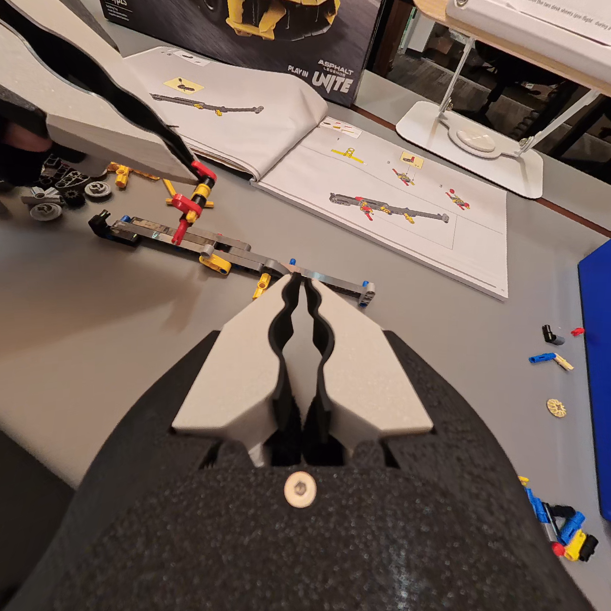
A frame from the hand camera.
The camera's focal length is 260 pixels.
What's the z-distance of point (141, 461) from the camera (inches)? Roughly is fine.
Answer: Roughly 2 in.
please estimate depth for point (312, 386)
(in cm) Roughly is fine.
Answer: Roughly 17 cm from the viewpoint.
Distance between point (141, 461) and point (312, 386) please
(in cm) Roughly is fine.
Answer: Straight line: 13 cm.
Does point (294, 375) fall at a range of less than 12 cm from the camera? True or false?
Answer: false
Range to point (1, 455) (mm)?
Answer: About 119 mm.
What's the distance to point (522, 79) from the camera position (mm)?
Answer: It's about 1529 mm away.
